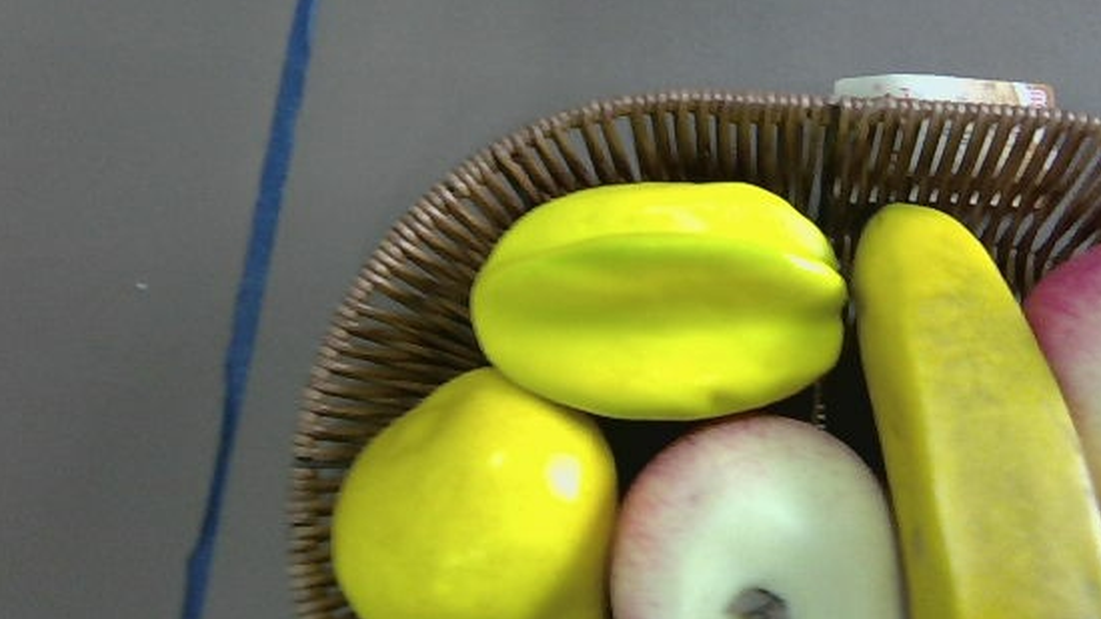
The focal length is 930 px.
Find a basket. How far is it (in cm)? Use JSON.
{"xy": [1045, 185], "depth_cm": 25.6}
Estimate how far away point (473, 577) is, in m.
0.19
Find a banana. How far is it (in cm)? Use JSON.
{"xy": [1005, 545], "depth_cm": 15.7}
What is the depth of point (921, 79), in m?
0.29
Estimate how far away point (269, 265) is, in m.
0.31
